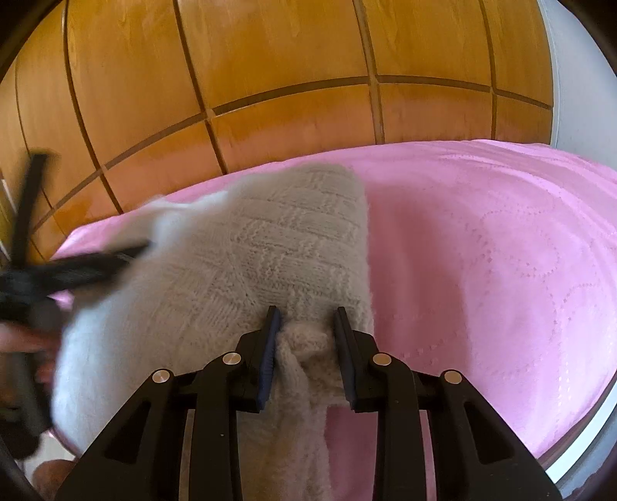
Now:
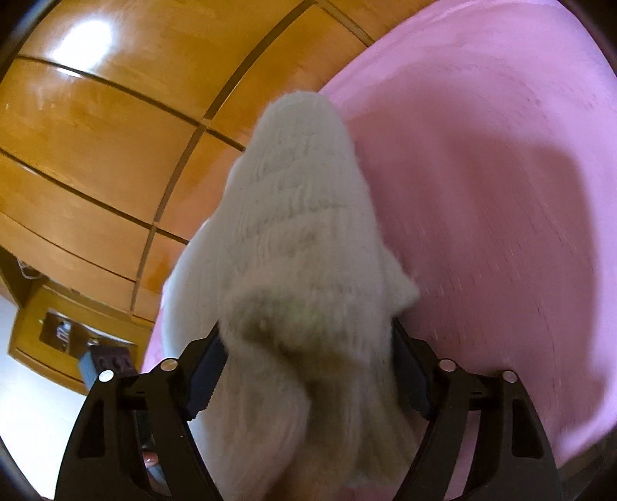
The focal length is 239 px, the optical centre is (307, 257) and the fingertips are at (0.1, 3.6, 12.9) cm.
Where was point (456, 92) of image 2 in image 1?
[436, 230]
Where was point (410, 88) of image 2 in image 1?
[400, 204]
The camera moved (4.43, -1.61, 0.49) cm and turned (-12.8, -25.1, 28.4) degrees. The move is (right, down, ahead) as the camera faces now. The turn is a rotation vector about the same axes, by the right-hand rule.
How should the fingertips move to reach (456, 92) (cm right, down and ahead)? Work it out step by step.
Match in image 1: (436, 230)
Lens distortion: too large to triangulate
Estimated depth ≈ 11.4 cm
Right of the camera ≈ 10.6 cm
Down from the camera ≈ -11.9 cm
Offset = (right, down, depth) - fingertips = (10.6, -11.9, 11.4) - (0.1, 3.6, 12.9) = (10.5, -15.5, -1.5) cm
Is that point where the fingertips would close? no
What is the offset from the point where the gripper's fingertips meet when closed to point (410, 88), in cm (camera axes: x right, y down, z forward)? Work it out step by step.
Match in image 1: (400, 204)
Lens distortion: too large to triangulate
Estimated depth ≈ 15.8 cm
Right of the camera ≈ 9.2 cm
Down from the camera ≈ -15.1 cm
Offset = (right, down, depth) - fingertips = (9.2, -15.1, 15.8) - (0.1, 3.6, 12.9) = (9.1, -18.7, 2.9) cm
Is that point where the fingertips would close? no
